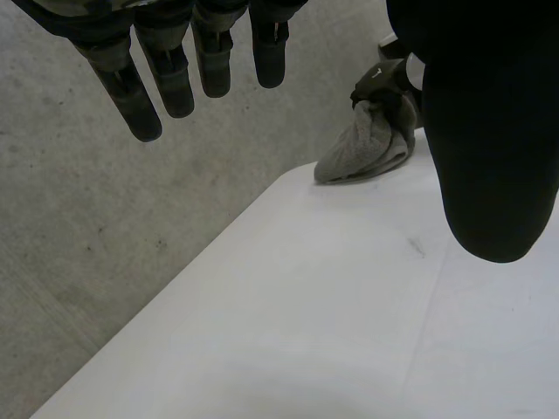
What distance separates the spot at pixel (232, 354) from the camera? 15.5 inches.
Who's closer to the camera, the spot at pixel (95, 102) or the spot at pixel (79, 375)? The spot at pixel (79, 375).
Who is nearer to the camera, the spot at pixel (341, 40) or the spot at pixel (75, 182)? The spot at pixel (75, 182).
